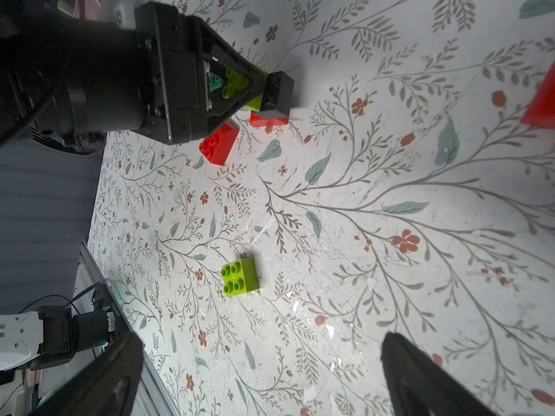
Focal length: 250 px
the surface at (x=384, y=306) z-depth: 188 millimeters
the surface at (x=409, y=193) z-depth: 184 millimeters
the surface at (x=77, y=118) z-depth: 136 millimeters
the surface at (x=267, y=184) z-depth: 267 millimeters
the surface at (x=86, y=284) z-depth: 619 millimeters
